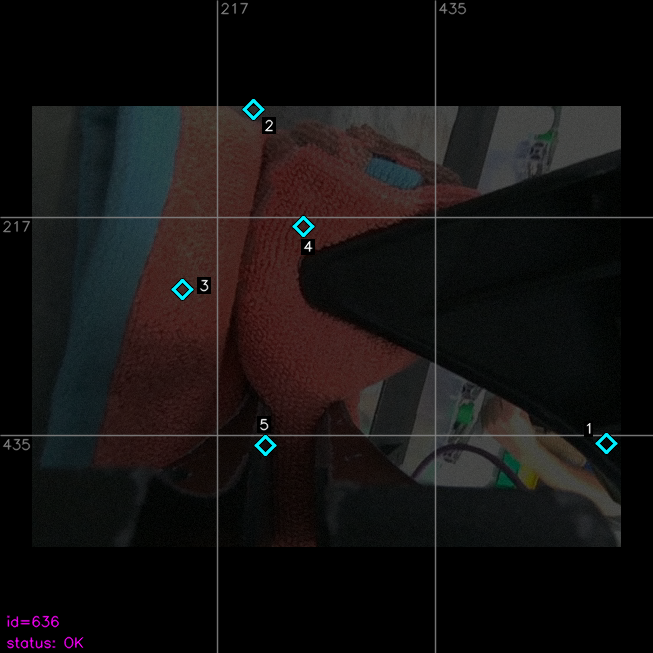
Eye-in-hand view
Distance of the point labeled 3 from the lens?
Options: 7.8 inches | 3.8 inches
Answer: 3.8 inches
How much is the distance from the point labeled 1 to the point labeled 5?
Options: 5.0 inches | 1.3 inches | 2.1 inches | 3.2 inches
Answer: 3.2 inches
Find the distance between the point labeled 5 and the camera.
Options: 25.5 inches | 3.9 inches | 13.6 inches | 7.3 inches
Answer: 3.9 inches
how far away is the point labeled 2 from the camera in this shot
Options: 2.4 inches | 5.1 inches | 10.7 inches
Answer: 5.1 inches
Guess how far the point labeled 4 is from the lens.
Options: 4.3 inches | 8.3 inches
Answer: 4.3 inches
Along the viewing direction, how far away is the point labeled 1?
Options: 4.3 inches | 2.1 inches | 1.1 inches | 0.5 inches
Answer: 4.3 inches
